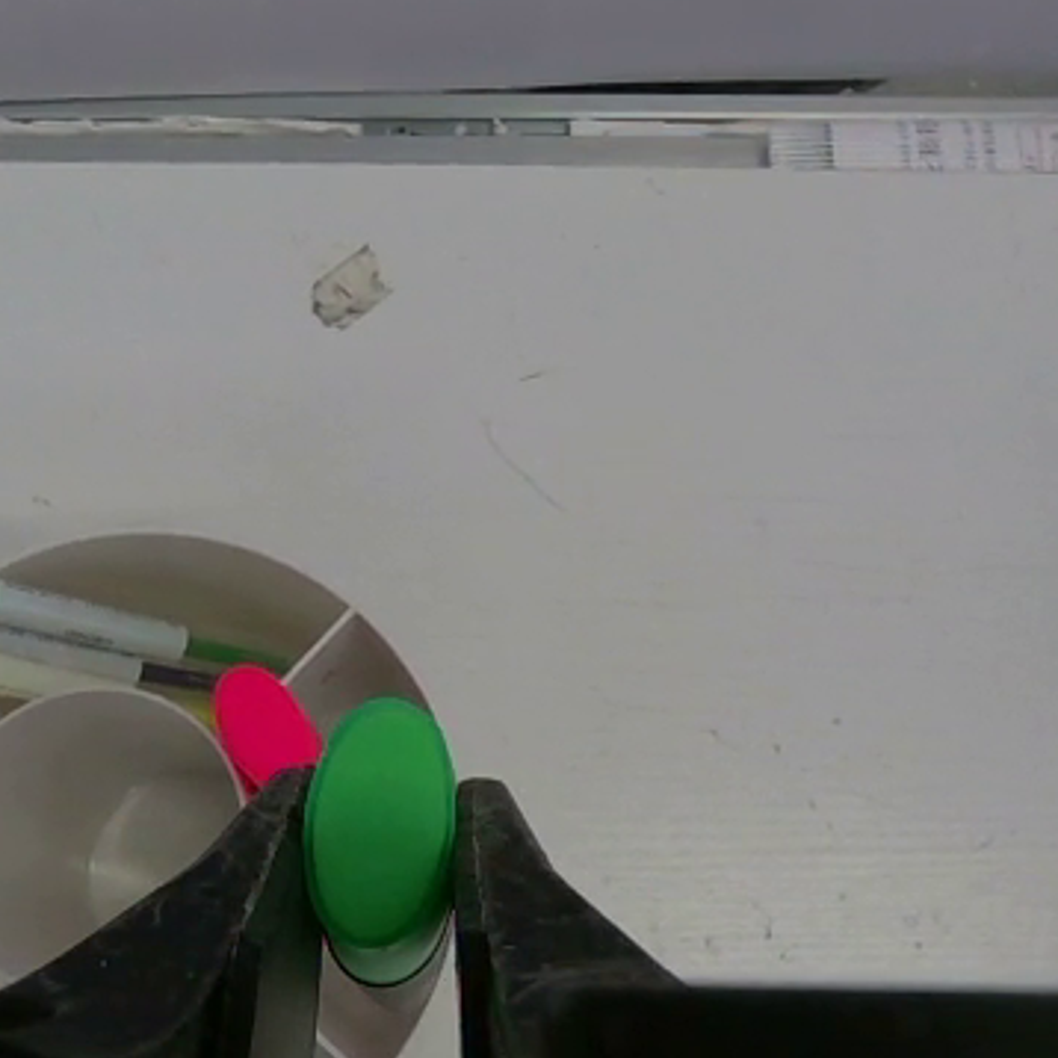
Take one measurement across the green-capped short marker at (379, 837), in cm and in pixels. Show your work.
Actual size ≈ 3.2 cm
Opposite edges: (379, 701), (379, 985)
Size in the image = 985 − 701 = 284 px
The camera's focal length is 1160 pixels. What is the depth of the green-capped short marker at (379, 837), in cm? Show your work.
Depth = focal length × actual size / size in the image = 1160 × 3.2 / 284 = 13.1 cm
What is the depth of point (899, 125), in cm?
41.8
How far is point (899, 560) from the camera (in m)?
0.362
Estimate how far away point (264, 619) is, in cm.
27.8
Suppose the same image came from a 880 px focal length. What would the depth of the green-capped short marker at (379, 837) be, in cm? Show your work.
Depth = focal length × actual size / size in the image = 880 × 3.2 / 284 = 9.9 cm
